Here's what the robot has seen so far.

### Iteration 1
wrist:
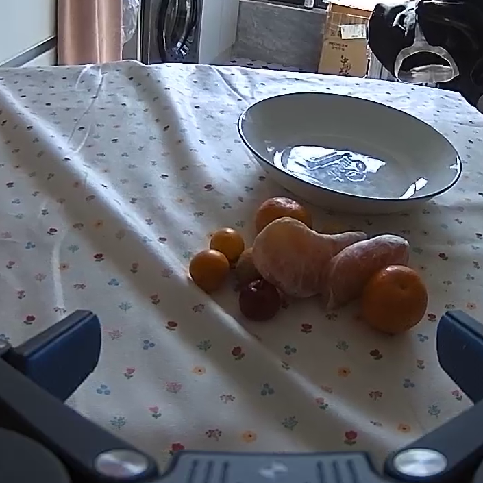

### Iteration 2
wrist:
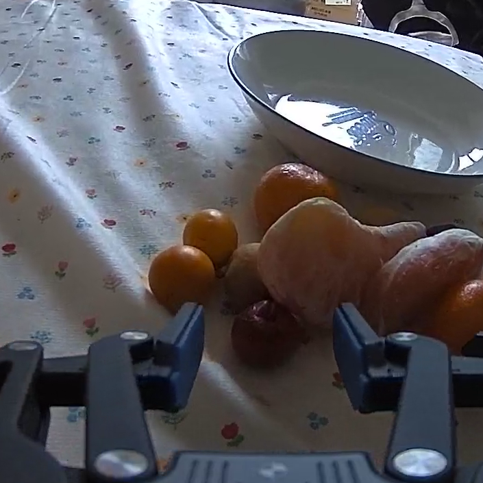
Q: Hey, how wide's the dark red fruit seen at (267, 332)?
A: 2.6 centimeters.
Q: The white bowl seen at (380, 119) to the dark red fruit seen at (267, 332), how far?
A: 22.9 centimeters.
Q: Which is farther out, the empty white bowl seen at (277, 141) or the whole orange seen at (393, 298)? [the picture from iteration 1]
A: The empty white bowl.
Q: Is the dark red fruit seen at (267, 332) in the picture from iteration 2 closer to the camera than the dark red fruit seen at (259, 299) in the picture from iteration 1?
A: Yes.
